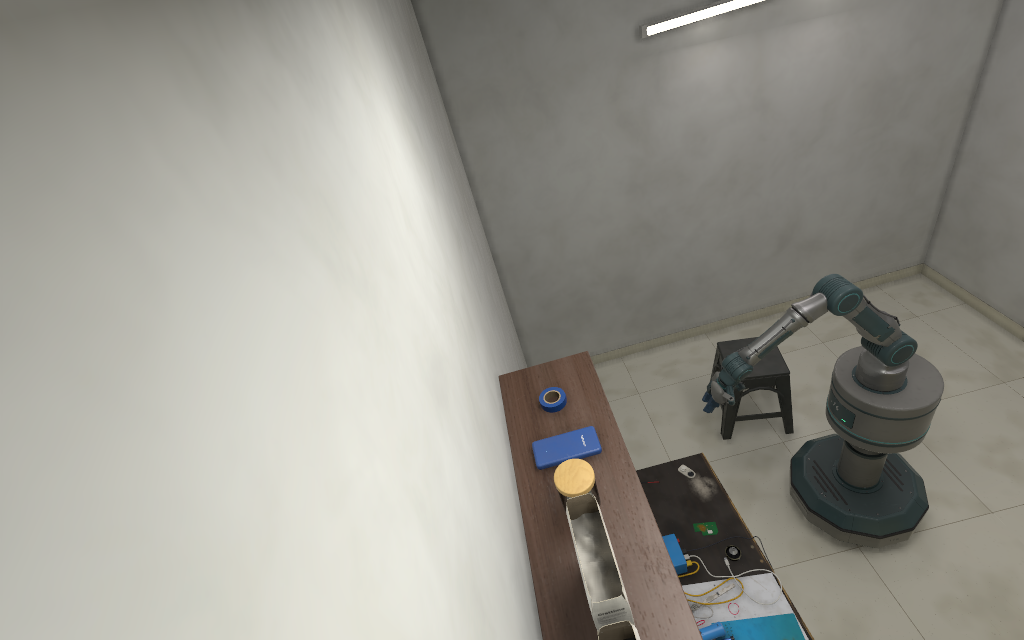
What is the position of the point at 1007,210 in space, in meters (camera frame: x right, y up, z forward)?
(2.686, 0.593, 2.736)

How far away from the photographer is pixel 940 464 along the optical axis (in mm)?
2449

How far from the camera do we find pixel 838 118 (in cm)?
270.8

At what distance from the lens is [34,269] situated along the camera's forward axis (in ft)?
0.45

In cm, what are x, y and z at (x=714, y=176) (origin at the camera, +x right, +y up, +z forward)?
(112.8, 79.9, 281.1)

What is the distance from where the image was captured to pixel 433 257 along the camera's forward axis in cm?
81.4

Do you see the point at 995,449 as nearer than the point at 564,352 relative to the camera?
Yes

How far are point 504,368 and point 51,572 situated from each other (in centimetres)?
145.4

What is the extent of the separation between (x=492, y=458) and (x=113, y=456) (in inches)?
28.17

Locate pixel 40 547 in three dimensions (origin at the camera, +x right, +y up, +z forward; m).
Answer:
(-0.111, -0.054, 0.119)

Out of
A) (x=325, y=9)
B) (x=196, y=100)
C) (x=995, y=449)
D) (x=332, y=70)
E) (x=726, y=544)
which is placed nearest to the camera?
(x=196, y=100)

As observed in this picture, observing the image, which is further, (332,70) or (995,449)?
(995,449)

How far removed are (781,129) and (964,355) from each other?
1676 mm

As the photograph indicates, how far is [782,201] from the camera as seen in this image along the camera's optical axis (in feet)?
9.73

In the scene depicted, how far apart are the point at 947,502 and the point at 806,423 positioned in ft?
2.16

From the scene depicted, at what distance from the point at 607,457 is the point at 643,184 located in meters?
2.10

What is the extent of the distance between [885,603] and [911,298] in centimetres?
207.8

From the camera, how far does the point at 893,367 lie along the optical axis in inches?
71.18

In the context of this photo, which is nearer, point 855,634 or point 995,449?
point 855,634

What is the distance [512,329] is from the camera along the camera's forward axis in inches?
112.53

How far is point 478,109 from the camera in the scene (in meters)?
2.43

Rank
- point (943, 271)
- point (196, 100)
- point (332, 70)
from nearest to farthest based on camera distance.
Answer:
point (196, 100) → point (332, 70) → point (943, 271)

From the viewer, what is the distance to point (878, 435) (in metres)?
1.90
